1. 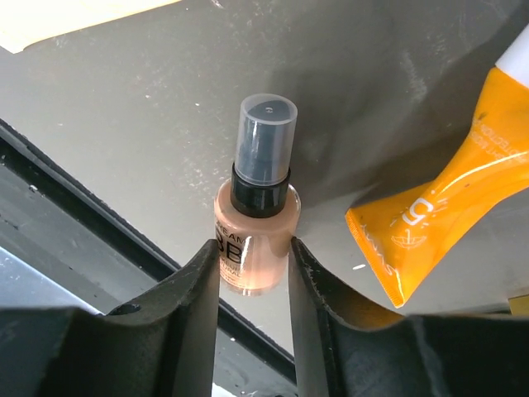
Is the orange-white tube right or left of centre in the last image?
Right
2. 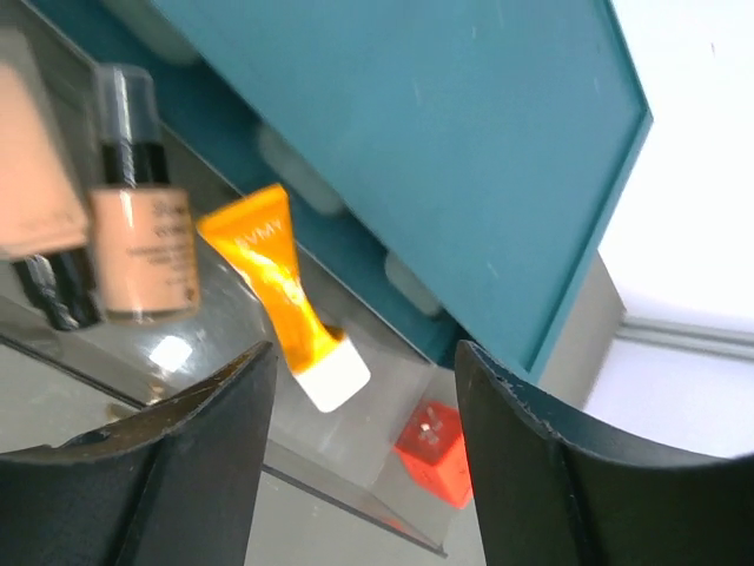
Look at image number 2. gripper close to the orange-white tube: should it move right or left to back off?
Right
